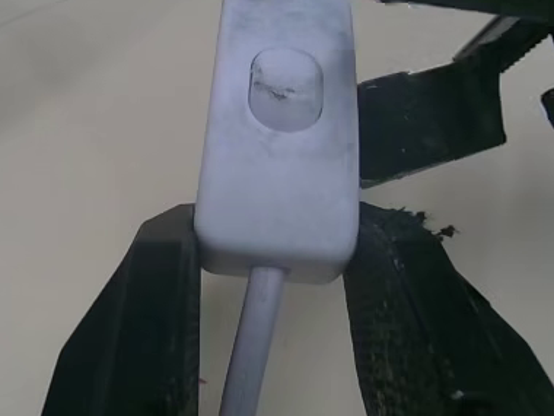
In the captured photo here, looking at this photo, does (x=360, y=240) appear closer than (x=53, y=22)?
Yes

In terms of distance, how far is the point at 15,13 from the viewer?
0.34 meters

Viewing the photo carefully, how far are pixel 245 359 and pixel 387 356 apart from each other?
0.072ft

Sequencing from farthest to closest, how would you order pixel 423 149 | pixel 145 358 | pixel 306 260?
pixel 423 149 → pixel 306 260 → pixel 145 358

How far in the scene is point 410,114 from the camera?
13.7 cm

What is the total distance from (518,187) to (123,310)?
287mm

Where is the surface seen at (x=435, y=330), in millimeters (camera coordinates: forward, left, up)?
(66, -17, -13)

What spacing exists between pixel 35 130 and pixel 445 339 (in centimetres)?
25.0

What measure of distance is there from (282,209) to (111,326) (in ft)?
0.10

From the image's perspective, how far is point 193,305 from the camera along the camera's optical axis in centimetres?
7.4

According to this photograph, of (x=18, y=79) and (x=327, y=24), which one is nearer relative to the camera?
(x=327, y=24)

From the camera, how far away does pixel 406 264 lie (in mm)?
75

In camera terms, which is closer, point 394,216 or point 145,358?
point 145,358

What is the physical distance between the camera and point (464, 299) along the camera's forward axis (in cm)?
7.0

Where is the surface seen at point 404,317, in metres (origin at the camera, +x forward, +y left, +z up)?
(0.070, -0.015, -0.013)

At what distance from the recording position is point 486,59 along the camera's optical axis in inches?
5.58

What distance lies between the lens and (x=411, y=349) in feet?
0.22

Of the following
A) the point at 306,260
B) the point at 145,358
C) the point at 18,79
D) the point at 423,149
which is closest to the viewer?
the point at 145,358

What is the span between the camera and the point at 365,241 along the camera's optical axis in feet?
0.28

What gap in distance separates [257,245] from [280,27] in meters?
0.04

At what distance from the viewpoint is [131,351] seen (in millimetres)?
64

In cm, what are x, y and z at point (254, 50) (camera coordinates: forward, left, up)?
(9.4, 0.4, 2.6)
